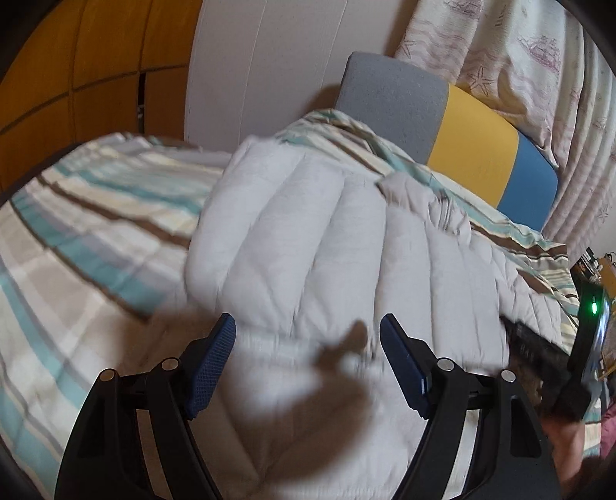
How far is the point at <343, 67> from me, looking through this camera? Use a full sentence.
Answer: From where the picture was taken, the point at <343, 67> is about 33.0 inches away.
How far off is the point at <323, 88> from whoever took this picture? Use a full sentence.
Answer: The point at <323, 88> has a depth from the camera of 36.6 inches.
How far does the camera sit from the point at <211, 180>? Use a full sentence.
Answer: The camera's distance to the point at <211, 180> comes out to 11.3 inches.
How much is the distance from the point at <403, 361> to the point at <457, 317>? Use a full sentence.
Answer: In the real scene, the point at <403, 361> and the point at <457, 317> are separated by 4.4 inches, point to point.
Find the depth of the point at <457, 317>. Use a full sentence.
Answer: Seen from the camera, the point at <457, 317> lies at a depth of 6.3 inches.
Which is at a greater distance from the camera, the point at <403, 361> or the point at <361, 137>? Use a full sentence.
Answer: Between the point at <403, 361> and the point at <361, 137>, the more distant from the lens is the point at <361, 137>.
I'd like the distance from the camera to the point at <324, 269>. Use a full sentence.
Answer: The point at <324, 269> appears at a camera distance of 6.4 inches.
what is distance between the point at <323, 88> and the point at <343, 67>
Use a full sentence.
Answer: The point at <343, 67> lies at a distance from the point at <323, 88> of about 5.7 inches.
